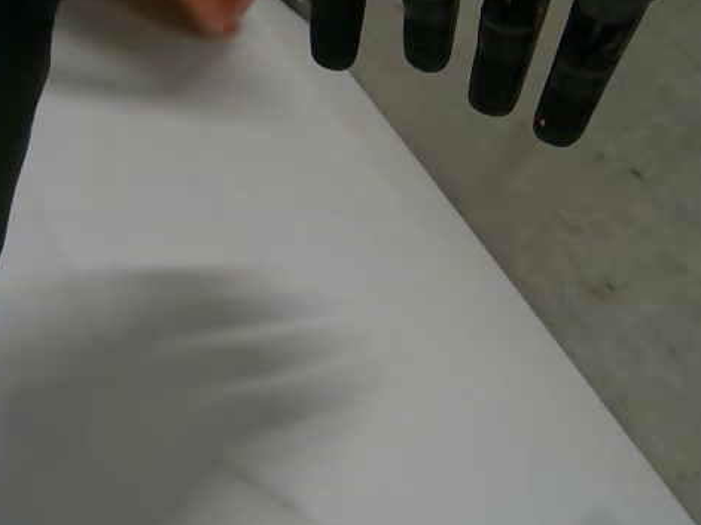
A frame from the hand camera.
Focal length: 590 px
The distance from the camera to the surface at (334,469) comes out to 23.9 cm.
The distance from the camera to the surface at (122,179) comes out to 26.3 cm.
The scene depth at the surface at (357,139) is 58.5 cm.
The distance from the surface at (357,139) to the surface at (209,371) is 40.2 cm.
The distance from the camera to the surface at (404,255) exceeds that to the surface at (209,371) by 23.8 cm.
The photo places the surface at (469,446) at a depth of 33.5 cm.
